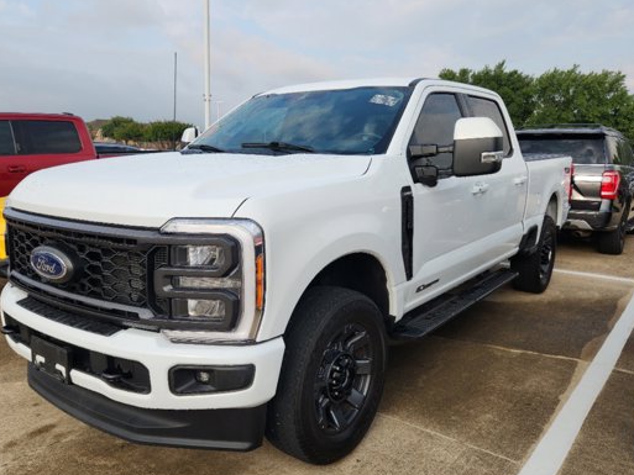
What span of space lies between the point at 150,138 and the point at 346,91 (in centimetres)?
6170

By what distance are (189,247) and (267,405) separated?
30.6 inches

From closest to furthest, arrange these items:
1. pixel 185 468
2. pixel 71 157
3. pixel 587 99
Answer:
1. pixel 185 468
2. pixel 71 157
3. pixel 587 99

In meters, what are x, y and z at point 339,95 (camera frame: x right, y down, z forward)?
(0.14, -0.91, 3.58)

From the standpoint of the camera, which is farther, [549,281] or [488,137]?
[549,281]

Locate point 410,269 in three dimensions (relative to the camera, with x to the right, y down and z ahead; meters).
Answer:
(0.51, 0.18, 3.08)

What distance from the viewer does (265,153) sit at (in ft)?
10.4

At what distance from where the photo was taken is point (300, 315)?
7.79 ft

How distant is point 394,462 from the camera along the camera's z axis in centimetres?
265

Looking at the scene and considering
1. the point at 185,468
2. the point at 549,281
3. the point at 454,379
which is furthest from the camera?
the point at 549,281

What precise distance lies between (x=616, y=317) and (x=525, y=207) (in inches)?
52.8

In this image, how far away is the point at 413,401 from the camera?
3289 millimetres

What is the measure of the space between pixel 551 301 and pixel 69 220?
4.75 m

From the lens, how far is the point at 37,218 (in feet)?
7.89

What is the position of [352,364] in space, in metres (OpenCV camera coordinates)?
(0.17, 0.62, 2.68)

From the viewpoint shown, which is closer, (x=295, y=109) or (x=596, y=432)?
(x=596, y=432)

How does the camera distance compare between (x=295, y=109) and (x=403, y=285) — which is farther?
(x=295, y=109)

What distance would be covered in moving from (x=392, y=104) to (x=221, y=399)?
2055 mm

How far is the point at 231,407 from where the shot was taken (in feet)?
6.86

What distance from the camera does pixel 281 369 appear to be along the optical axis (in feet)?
7.34

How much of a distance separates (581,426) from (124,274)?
2538 millimetres

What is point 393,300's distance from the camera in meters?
2.97

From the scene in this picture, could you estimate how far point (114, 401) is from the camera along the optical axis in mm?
2213
